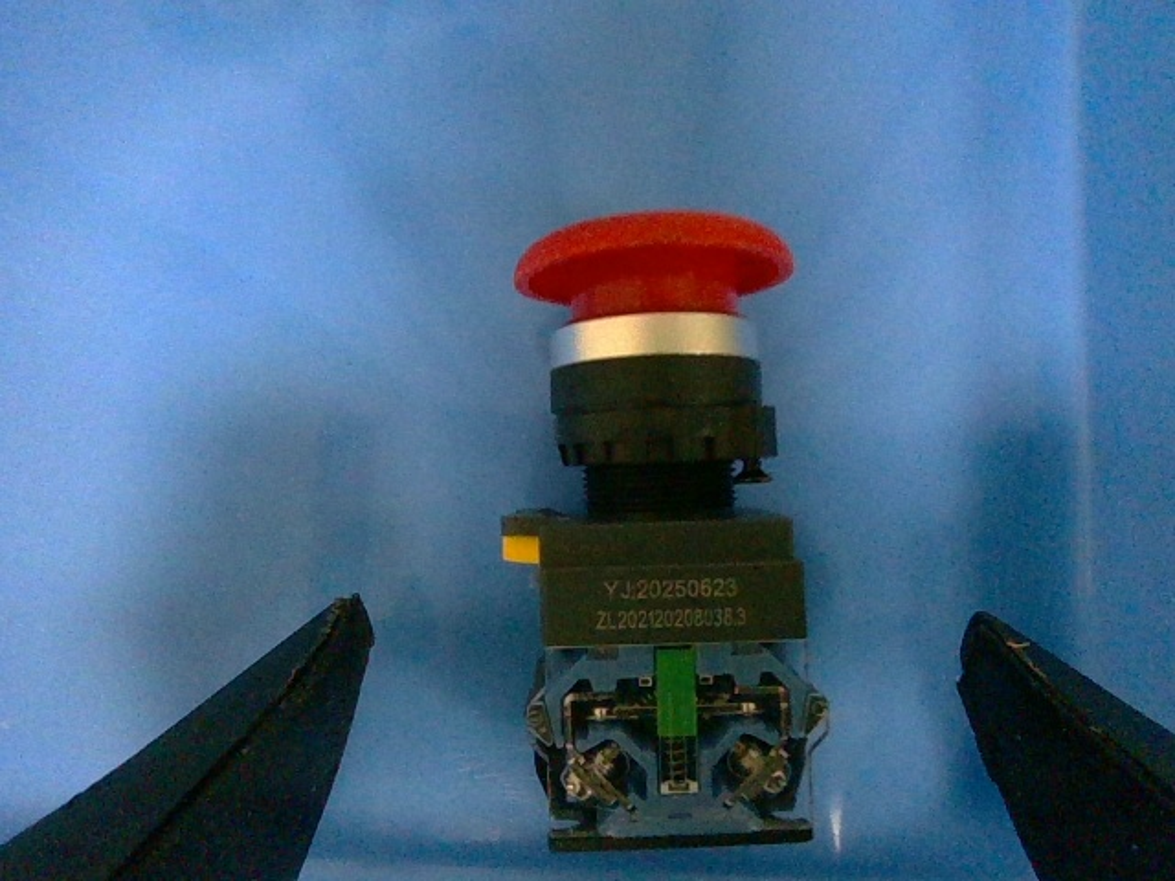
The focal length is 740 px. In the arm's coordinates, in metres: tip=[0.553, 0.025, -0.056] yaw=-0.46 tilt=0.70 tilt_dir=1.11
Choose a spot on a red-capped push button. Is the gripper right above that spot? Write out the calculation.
Red-capped push button: pixel (652, 551)
Where the gripper would land: (651, 605)
Gap right in the image ≈ -0.002 m
Gap up in the image ≈ 0.007 m
Image right, in the arm's axes = (cos(yaw), sin(yaw)) = (cos(-0.46), sin(-0.46)) = (0.896, -0.444)
Image up, in the arm's axes = (-sin(yaw), cos(yaw)) = (0.444, 0.896)
Move = gap right · image right + gap up · image up = -0.002 · (0.896, -0.444) + 0.007 · (0.444, 0.896) = (0.001, 0.007) m
Goal = tip + move = (0.553, 0.025) + (0.001, 0.007) = (0.554, 0.032) m
Distance to move = √(0.001² + 0.007²) = 0.007 m
Lined up (within 0.02 m)? 0.007 < 0.02, so yes
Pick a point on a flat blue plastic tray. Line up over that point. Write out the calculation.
Flat blue plastic tray: pixel (259, 257)
Where the gripper would land: (651, 605)
Gap right in the image ≈ -0.065 m
Gap up in the image ≈ 0.055 m
Image right, in the arm's axes = (cos(yaw), sin(yaw)) = (cos(-0.46), sin(-0.46)) = (0.896, -0.444)
Image up, in the arm's axes = (-sin(yaw), cos(yaw)) = (0.444, 0.896)
Move = gap right · image right + gap up · image up = -0.065 · (0.896, -0.444) + 0.055 · (0.444, 0.896) = (-0.034, 0.078) m
Goal = tip + move = (0.553, 0.025) + (-0.034, 0.078) = (0.519, 0.103) m
Distance to move = √((-0.034)² + 0.078²) = 0.085 m
Lined up to begin with (within 0.02 m)? 0.085 ≥ 0.02, so no
